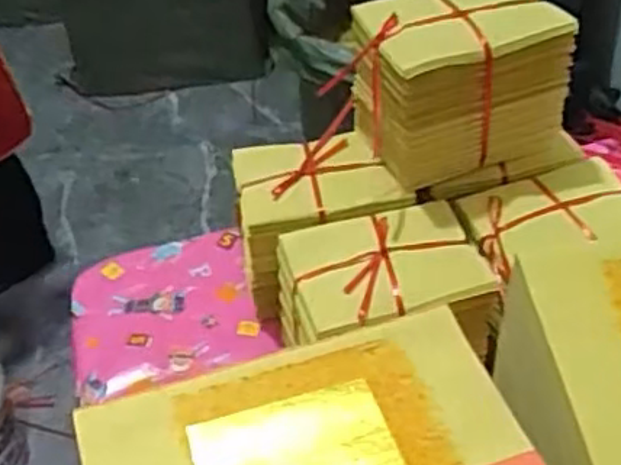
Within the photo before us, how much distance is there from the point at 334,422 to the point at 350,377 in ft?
0.108

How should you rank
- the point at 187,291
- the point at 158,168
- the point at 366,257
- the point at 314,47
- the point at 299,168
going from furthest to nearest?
the point at 158,168
the point at 314,47
the point at 187,291
the point at 299,168
the point at 366,257

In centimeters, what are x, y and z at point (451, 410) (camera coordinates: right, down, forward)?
(8.0, 10.1, 46.7)

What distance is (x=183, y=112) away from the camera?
235.5 centimetres

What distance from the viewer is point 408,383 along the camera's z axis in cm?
48.4

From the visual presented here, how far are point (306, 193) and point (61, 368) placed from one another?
1178 millimetres

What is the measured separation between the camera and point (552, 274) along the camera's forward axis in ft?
1.698

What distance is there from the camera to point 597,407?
44.6 centimetres

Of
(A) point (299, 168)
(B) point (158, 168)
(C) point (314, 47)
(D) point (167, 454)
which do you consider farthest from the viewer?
(B) point (158, 168)

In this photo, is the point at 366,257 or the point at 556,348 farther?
the point at 366,257

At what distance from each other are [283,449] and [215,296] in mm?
428

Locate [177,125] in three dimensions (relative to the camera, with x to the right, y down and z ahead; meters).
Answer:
(-0.346, -0.279, 2.263)

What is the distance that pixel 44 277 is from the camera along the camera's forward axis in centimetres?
187.7

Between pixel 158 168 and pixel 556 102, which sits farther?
pixel 158 168

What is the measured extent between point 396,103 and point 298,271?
0.161m

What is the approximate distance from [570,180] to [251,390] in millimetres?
411

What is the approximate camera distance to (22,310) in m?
1.859

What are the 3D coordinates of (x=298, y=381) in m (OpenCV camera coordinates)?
(-0.007, 0.088, 0.490)

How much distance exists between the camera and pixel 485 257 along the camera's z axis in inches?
28.57

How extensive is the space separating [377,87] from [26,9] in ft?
6.439

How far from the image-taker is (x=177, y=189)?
84.89 inches

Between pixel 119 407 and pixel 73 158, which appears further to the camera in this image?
pixel 73 158

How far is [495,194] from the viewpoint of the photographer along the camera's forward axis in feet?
2.485
